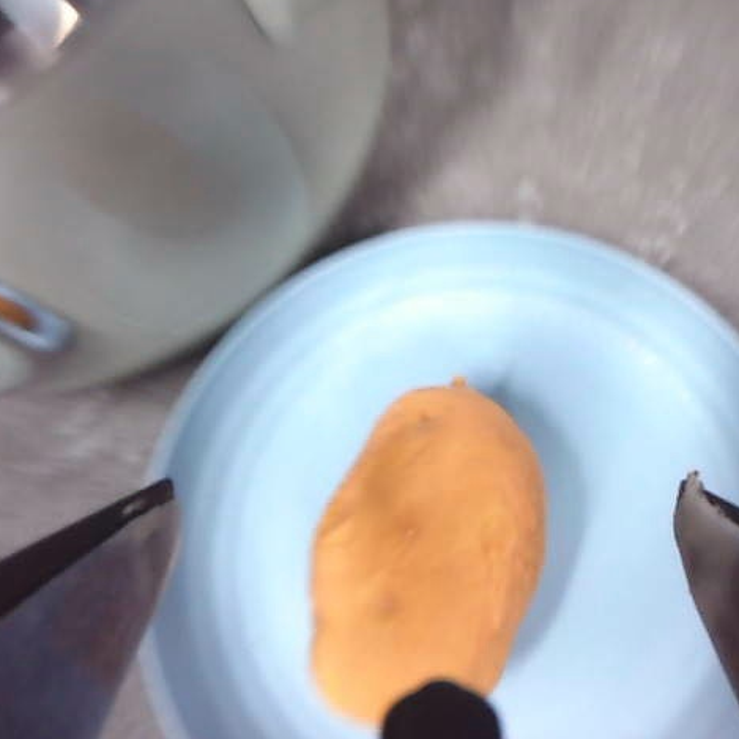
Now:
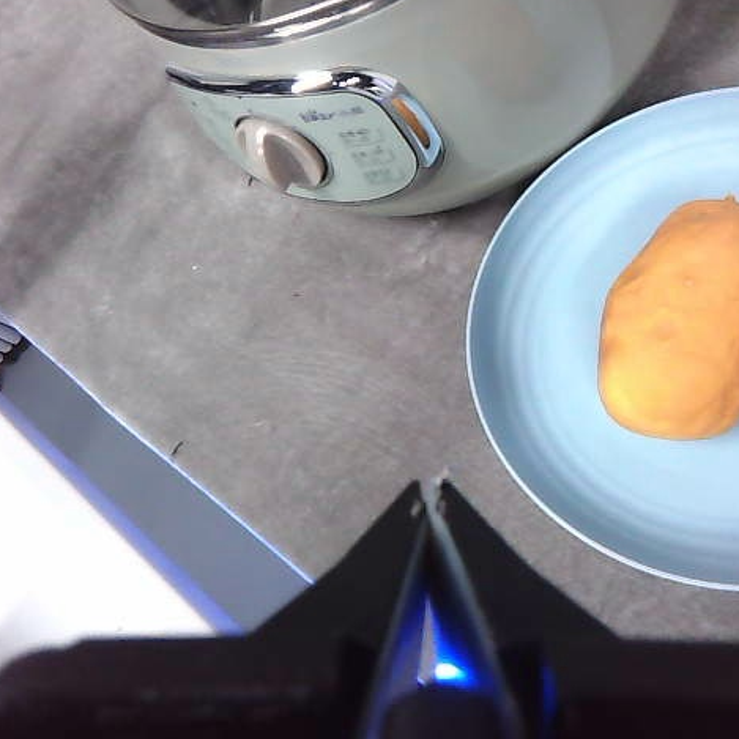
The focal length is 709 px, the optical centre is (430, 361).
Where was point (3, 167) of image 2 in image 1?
out of view
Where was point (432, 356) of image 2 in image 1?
hidden
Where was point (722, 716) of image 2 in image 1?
on the gripper
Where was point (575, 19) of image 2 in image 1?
[232, 161]
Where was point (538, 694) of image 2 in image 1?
on the gripper
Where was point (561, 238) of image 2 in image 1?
[268, 414]
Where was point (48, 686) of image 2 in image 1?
on the gripper
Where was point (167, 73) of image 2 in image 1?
out of view
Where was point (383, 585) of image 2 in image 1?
on the gripper
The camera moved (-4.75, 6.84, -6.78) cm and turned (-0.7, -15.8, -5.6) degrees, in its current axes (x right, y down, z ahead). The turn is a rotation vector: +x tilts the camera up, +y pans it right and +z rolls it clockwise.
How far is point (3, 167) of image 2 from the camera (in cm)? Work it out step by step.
Same point in image 1: out of view, so can't triangulate
Estimated depth ≈ 51.3 cm
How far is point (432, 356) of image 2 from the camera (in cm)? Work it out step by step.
Same point in image 1: hidden, so can't triangulate
Estimated depth ≈ 33.3 cm
